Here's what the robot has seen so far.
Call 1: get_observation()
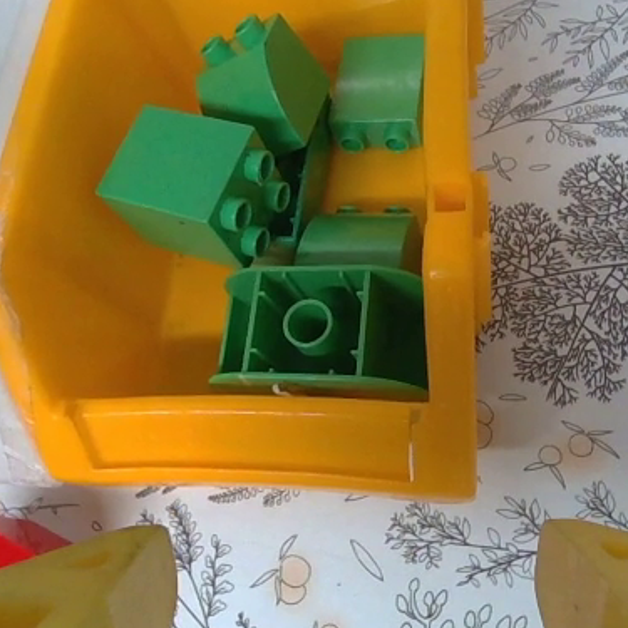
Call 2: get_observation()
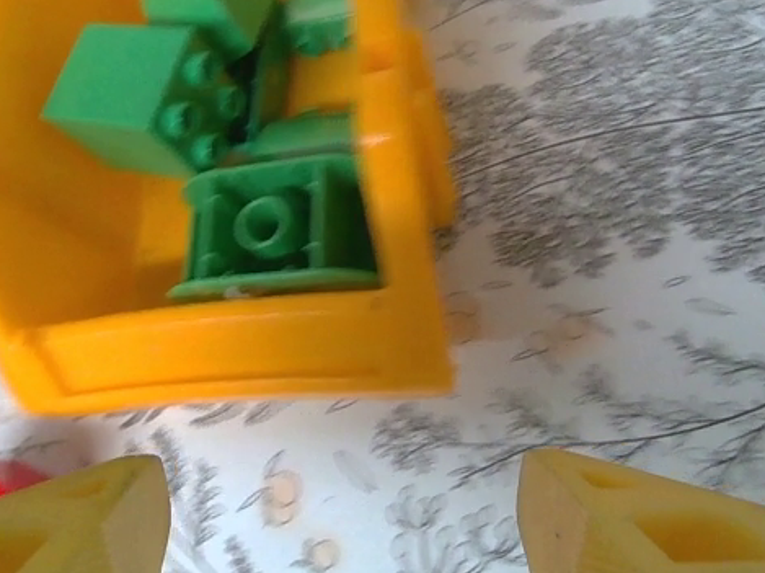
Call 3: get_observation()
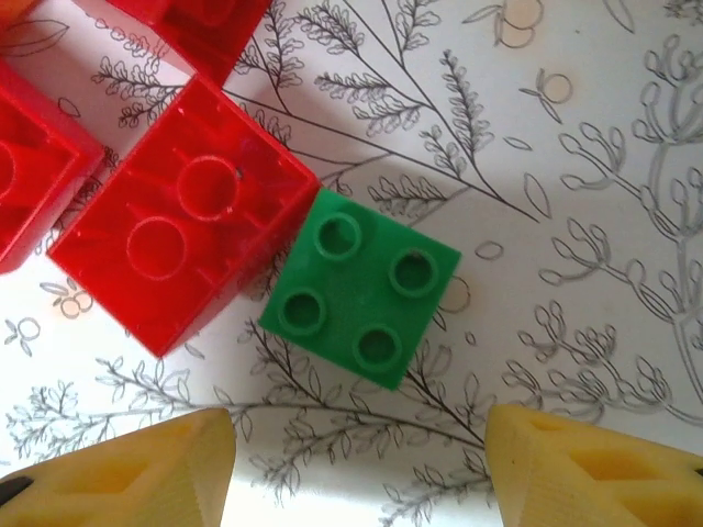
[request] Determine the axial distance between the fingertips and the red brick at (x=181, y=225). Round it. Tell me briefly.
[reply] 1cm.
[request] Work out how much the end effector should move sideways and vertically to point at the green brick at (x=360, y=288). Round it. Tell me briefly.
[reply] The offset is 0cm to the right and 3cm up.
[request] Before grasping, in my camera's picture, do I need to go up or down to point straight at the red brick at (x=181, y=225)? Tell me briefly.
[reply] Go up.
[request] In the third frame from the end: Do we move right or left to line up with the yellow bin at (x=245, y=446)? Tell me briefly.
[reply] Hmm, left.
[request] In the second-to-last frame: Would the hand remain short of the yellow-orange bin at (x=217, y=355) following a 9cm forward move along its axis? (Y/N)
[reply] N
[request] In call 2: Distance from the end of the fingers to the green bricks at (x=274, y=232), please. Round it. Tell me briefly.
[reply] Estimated at 8cm.
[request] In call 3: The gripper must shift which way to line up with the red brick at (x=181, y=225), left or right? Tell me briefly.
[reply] From what I can see, left.
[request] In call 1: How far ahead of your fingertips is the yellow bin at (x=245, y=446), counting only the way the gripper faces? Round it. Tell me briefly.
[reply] Something like 7cm.
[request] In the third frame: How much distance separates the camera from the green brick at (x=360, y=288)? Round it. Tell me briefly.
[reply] The green brick at (x=360, y=288) sits about 8cm away.
